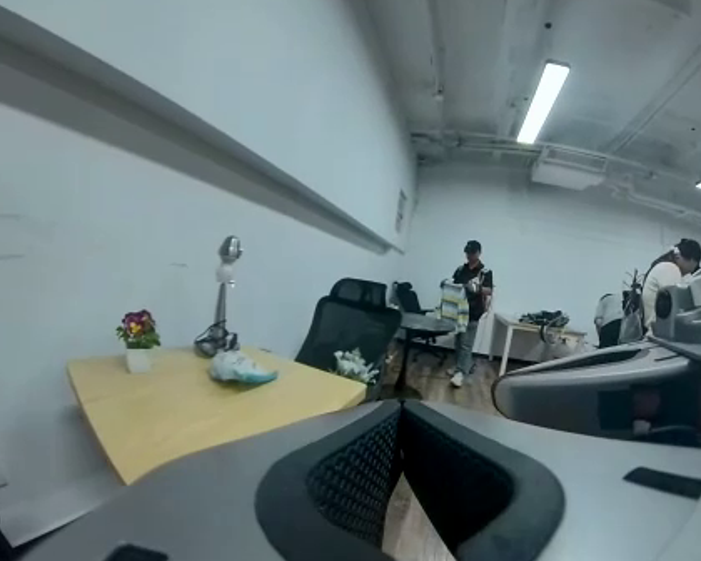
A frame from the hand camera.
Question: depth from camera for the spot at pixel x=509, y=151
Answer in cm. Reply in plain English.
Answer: The range from the camera to the spot at pixel x=509, y=151 is 290.3 cm.

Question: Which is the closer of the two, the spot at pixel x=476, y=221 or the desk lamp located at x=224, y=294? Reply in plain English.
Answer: The nearer to the camera, of the spot at pixel x=476, y=221 and the desk lamp located at x=224, y=294, is the desk lamp located at x=224, y=294.

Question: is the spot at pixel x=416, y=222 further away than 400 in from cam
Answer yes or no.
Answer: no

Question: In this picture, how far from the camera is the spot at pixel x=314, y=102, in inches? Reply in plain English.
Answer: The range from the camera to the spot at pixel x=314, y=102 is 50.1 in.

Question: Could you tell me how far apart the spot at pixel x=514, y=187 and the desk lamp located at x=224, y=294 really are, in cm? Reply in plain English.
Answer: In the real scene, the spot at pixel x=514, y=187 and the desk lamp located at x=224, y=294 are separated by 428.7 cm, point to point.

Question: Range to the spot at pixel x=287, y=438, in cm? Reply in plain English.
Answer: The distance from the camera to the spot at pixel x=287, y=438 is 7.4 cm.

